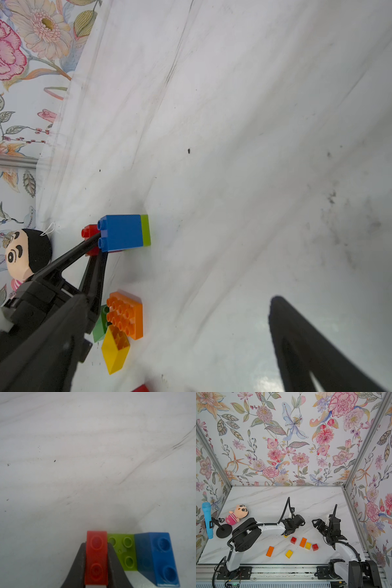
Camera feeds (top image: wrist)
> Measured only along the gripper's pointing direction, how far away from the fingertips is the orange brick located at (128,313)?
Roughly 89 mm.
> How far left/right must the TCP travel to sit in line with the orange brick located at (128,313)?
52 mm to the left.
